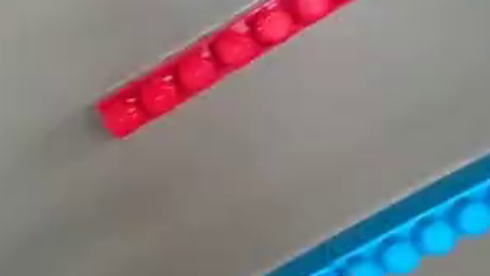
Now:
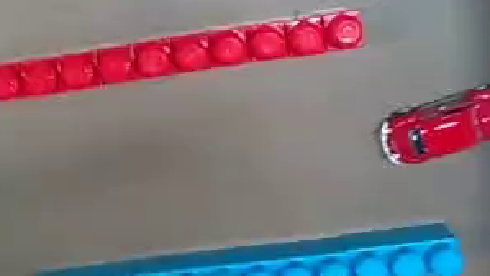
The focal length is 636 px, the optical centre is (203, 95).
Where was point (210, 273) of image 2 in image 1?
[415, 226]
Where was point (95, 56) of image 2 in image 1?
[206, 46]
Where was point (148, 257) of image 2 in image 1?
[332, 235]
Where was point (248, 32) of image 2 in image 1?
out of view
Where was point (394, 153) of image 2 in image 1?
out of view
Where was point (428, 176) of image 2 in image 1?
out of view
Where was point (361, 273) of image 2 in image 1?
out of view
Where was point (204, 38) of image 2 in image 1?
out of view
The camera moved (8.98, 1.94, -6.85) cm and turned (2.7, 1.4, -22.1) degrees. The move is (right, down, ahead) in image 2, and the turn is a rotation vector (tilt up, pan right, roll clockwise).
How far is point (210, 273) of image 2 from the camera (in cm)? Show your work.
Same point in image 1: (415, 226)
Lens distortion: small
Corrected for the turn = (415, 226) rotated by (-2.7, -1.4, 22.1) degrees = (330, 324)
Disparity in x = 330 - 210 = 120 px
Pixels from centre = 330 - 203 = 127 px
Depth = (focal length * move right - pixels from centre * move ahead) / disparity = (636 * 8.98 - 127 * (-6.85)) / 120 = (5711.28 - (-869.95)) / 120 = 6581.23 / 120 = 54.8 cm
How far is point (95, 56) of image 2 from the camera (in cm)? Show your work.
Same point in image 1: (206, 46)
Lens distortion: small
Corrected for the turn = (206, 46) rotated by (-2.7, -1.4, 22.1) degrees = (203, 77)
Disparity in x = 203 - 95 = 108 px
Pixels from centre = 203 - 203 = 0 px
Depth = (focal length * move right - pixels from centre * move ahead) / disparity = (636 * 8.98 - 0 * (-6.85)) / 108 = (5711.28 - 0) / 108 = 5711.28 / 108 = 52.9 cm
